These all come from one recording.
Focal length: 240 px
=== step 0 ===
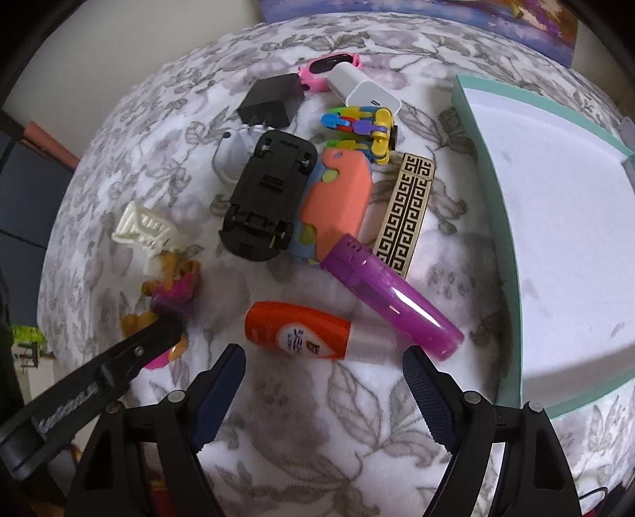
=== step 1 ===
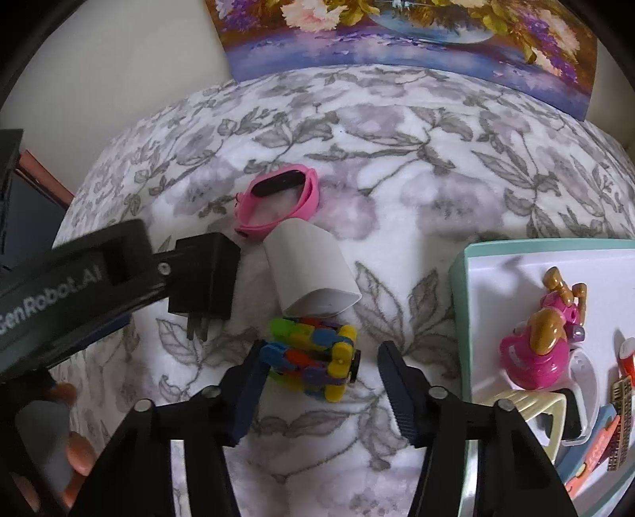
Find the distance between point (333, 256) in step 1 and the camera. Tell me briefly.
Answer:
120 mm from the camera.
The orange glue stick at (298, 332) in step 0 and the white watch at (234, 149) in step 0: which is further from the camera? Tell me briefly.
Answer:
The white watch is the more distant one.
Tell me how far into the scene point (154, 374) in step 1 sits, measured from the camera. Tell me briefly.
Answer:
It's 148 mm away.
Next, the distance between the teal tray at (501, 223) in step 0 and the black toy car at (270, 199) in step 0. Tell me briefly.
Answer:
Roughly 120 mm in a straight line.
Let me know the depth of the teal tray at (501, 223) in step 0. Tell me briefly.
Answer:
Estimated at 100 mm.
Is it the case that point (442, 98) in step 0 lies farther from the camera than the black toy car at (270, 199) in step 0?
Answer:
yes
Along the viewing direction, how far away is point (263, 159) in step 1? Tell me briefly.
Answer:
Depth: 193 mm.
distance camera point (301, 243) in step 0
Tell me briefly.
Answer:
Roughly 122 mm.
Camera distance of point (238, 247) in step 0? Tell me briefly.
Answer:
The camera is 110 mm from point (238, 247) in step 0.
